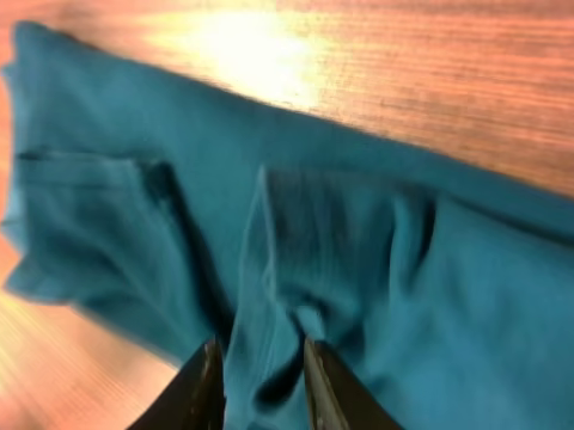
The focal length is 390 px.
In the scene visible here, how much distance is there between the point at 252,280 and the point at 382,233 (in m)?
0.072

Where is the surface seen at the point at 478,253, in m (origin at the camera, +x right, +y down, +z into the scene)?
(0.078, 0.016, 0.160)

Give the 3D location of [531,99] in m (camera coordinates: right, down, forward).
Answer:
(0.093, -0.044, 0.150)

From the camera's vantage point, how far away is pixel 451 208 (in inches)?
6.50

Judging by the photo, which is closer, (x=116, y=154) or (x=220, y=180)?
(x=220, y=180)

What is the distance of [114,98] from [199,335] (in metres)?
0.165

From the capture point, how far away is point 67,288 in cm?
28.5

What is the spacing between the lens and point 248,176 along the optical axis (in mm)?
211

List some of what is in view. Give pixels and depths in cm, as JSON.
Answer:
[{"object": "shirt", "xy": [396, 275], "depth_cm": 17.4}]

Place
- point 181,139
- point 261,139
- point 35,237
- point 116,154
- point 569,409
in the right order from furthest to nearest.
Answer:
1. point 35,237
2. point 116,154
3. point 181,139
4. point 261,139
5. point 569,409

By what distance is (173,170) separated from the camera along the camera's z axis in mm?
238

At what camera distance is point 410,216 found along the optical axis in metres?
0.169

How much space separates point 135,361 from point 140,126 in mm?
185

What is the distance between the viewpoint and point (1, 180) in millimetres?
398

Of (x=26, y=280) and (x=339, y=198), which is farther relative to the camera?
(x=26, y=280)

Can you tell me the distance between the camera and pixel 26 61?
294mm

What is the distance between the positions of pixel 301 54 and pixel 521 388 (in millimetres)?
180

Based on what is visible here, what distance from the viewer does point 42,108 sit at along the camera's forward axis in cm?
29.3
